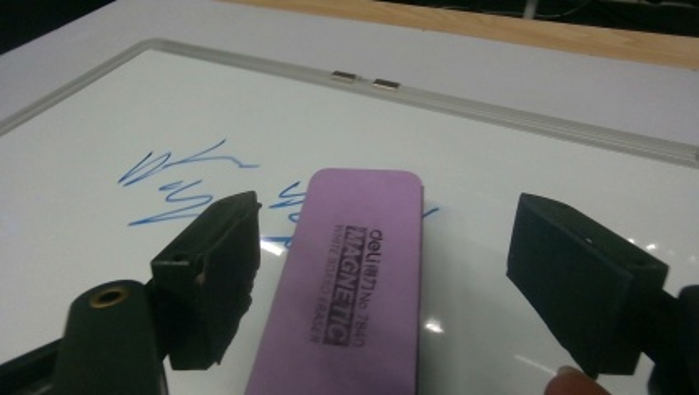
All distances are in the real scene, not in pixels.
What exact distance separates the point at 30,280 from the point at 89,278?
0.03 meters

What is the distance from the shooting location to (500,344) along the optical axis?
0.444ft

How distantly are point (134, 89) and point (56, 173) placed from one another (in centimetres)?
9.4

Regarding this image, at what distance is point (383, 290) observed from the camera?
123mm

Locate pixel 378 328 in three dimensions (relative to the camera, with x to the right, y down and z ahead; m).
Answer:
(0.009, 0.042, 0.114)

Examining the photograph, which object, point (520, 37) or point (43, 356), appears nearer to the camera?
point (43, 356)

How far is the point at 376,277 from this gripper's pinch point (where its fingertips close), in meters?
0.03

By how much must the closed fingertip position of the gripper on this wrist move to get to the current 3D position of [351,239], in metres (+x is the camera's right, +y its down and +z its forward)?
(-0.008, 0.010, 0.025)

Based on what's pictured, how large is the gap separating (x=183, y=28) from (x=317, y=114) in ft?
0.80

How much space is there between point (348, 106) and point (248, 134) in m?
0.07

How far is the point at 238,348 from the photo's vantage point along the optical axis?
0.14m

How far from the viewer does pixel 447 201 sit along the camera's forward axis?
0.593ft

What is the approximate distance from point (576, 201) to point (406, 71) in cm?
16.1

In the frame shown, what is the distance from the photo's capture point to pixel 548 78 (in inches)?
10.19

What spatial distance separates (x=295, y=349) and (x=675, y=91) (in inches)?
11.44

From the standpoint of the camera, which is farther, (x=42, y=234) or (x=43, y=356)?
(x=42, y=234)

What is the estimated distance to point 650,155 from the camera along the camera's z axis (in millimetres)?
188

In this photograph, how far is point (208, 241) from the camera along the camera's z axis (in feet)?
0.23

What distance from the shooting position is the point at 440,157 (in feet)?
0.66

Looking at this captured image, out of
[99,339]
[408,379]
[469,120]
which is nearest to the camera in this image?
[99,339]

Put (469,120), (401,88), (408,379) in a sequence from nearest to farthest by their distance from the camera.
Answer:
(408,379), (469,120), (401,88)

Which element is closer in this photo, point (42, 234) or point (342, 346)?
point (342, 346)

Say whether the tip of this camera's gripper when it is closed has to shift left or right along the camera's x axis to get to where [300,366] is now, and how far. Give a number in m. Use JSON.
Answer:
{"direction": "left", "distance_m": 0.023}

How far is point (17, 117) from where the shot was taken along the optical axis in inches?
10.59

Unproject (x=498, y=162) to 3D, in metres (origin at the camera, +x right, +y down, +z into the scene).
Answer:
(0.082, -0.019, 0.195)

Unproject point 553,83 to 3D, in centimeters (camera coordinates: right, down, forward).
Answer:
(14.6, -8.2, 25.4)

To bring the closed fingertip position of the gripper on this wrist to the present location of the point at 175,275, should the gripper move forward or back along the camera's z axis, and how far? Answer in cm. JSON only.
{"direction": "back", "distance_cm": 4.9}
